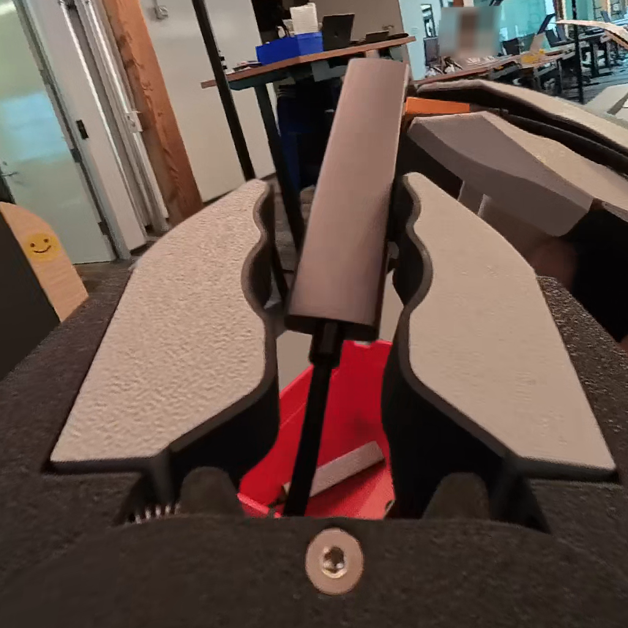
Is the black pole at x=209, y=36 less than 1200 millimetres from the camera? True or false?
False.
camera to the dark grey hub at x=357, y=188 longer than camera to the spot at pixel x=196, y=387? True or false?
True.
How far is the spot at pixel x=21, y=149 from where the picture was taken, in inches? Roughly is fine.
163 inches.
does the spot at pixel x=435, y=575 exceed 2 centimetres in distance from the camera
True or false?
True.
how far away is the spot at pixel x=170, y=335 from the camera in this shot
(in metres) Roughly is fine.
The camera is 0.08 metres from the spot at pixel x=170, y=335.
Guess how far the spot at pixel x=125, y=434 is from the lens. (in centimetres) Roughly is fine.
It's about 7 centimetres away.
